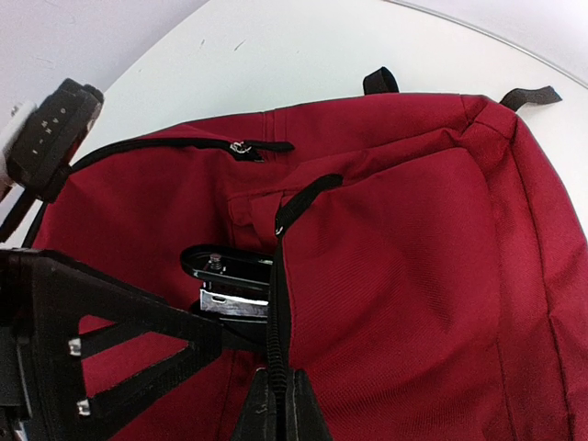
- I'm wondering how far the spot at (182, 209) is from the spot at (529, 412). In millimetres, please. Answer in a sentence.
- The distance is about 264 millimeters.
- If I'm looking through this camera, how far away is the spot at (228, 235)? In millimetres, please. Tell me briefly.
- Roughly 229 millimeters from the viewpoint.
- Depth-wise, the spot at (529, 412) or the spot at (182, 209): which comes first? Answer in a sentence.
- The spot at (529, 412) is nearer.
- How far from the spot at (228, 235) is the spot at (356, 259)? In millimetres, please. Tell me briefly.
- 101 millimeters or so.
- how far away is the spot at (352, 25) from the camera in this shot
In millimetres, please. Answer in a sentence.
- It's about 356 millimeters away.
